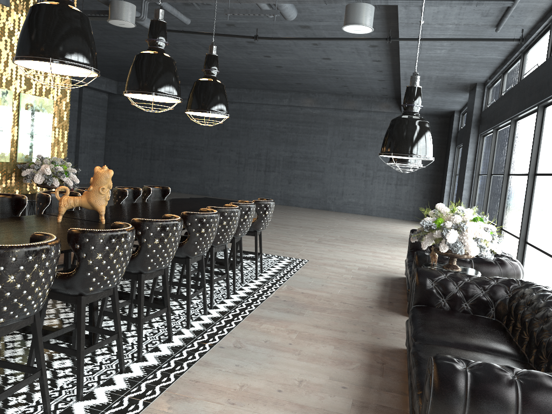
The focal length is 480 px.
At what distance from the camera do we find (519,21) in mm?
6413

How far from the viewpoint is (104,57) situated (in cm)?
1488

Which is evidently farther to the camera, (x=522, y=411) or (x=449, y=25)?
(x=449, y=25)

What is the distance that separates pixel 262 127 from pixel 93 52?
15053 mm

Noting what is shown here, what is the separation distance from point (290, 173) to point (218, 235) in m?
13.5

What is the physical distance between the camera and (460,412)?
2.11m

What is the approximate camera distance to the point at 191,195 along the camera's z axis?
18752 millimetres

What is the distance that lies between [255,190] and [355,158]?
409cm

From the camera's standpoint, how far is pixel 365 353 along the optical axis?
4.29m

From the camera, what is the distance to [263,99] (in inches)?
723

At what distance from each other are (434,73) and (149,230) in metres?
8.35

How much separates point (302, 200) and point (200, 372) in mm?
14907

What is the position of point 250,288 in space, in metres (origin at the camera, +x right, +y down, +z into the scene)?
(-0.32, 1.09, 6.05)

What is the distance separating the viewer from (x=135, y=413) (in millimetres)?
2933

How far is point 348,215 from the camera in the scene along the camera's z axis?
1689 centimetres

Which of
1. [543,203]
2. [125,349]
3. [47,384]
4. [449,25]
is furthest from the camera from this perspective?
[449,25]

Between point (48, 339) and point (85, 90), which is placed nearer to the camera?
point (48, 339)

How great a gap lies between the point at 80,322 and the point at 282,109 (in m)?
16.0

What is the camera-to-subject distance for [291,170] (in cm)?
1840

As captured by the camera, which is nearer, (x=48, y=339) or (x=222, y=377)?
(x=48, y=339)

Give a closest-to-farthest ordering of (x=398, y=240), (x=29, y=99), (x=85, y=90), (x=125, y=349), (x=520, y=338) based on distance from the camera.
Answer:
(x=520, y=338) < (x=125, y=349) < (x=29, y=99) < (x=398, y=240) < (x=85, y=90)

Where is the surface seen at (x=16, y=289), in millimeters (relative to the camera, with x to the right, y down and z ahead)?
(-1275, 429, 2354)

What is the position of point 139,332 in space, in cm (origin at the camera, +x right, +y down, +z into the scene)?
(-105, 101, 370)
